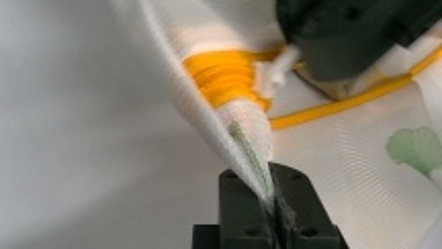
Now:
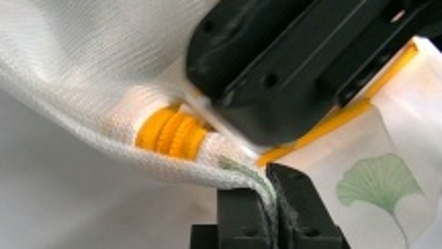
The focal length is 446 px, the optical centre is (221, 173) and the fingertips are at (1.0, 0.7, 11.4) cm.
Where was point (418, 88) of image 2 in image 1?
out of view
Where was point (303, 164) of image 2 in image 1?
[353, 123]
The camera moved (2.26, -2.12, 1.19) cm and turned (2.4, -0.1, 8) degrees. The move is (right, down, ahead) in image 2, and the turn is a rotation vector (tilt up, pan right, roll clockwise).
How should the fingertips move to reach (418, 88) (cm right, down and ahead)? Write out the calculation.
Same point in image 1: out of view, so can't triangulate
Depth by eye ≈ 32.6 cm
Right of the camera = (x - centre x) · depth / focal length = (418 - 221) · 32.6 / 446 = 14.4 cm
Down from the camera = (y - centre y) · depth / focal length = (88 - 173) · 32.6 / 446 = -6.2 cm
From the fingertips = (right, down, depth) - fingertips = (14.4, -6.2, 32.6) - (1.0, 0.7, 11.4) = (13.4, -6.9, 21.2) cm
Would the fingertips close on that exact spot? no
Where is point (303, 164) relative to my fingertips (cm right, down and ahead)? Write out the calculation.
Same point in image 1: (353, 123)
Lens distortion: small
Corrected for the turn = (353, 123) rotated by (-2.4, 0.1, -8) degrees = (346, 124)
Parallax in x = 346 - 303 = 43 px
Pixels from centre = 346 - 221 = 125 px
Depth = (focal length · move right - pixels from centre · move ahead) / parallax = (446 · 2.26 - 125 · 1.19) / 43 = (1007.96 - 148.75) / 43 = 859.21 / 43 = 20.0 cm
Right of the camera = (x - centre x) · depth / focal length = (303 - 221) · 20.0 / 446 = 3.7 cm
Down from the camera = (y - centre y) · depth / focal length = (164 - 173) · 20.0 / 446 = -0.4 cm
From the fingertips = (right, down, depth) - fingertips = (3.7, -0.4, 20.0) - (1.0, 0.7, 11.4) = (2.7, -1.1, 8.6) cm
Would the fingertips close on that exact spot? no
